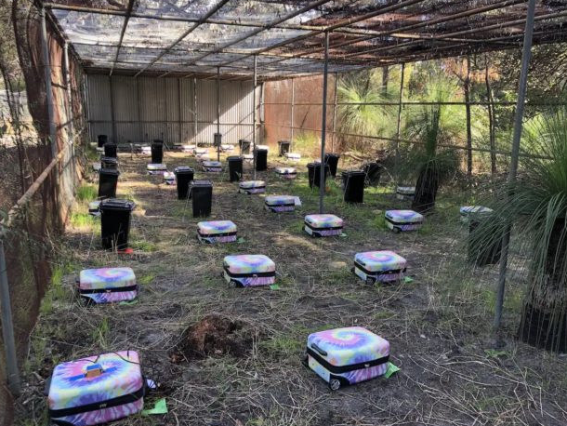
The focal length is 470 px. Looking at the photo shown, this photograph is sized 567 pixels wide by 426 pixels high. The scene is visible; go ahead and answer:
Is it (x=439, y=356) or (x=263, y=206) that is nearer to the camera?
(x=439, y=356)

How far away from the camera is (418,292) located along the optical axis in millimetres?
4121

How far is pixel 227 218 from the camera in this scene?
6.71 metres

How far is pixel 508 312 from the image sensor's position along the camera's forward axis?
3.62m

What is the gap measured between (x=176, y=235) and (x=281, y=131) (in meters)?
12.4

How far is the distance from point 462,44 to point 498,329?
483 cm

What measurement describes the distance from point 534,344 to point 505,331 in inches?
9.9

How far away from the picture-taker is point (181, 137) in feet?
58.3

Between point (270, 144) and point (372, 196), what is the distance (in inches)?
397

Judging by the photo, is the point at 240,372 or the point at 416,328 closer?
the point at 240,372

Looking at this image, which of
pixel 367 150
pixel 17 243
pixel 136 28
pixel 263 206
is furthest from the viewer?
pixel 367 150

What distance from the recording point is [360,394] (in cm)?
262

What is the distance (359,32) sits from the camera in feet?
18.8

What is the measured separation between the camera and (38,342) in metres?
2.96

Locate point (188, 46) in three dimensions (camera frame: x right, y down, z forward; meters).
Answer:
(-1.63, -2.83, 7.97)

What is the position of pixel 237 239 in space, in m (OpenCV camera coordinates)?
(-0.55, 0.32, 5.57)

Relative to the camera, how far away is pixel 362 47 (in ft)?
25.2

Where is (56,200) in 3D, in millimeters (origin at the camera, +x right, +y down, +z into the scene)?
(-2454, -135, 5024)

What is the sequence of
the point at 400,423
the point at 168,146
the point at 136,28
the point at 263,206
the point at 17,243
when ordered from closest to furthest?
the point at 400,423 < the point at 17,243 < the point at 136,28 < the point at 263,206 < the point at 168,146

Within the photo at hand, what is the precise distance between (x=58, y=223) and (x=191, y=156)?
9.81 metres

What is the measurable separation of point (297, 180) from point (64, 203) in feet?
18.2

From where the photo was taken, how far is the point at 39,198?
389 cm

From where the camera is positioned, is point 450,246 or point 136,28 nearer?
point 450,246
